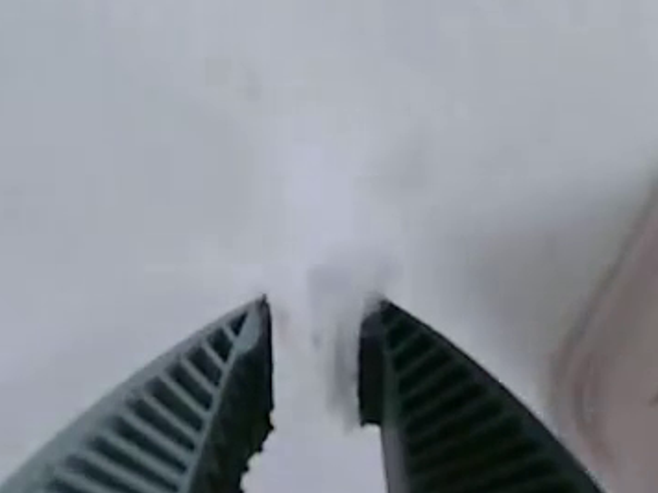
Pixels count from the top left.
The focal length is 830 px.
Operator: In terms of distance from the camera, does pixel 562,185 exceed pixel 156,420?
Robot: yep
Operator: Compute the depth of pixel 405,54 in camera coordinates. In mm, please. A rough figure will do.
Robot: 154 mm
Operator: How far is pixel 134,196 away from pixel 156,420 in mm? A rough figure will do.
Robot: 60 mm
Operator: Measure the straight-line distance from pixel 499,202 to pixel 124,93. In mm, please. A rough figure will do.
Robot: 73 mm
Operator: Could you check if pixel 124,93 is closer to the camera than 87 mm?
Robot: nope
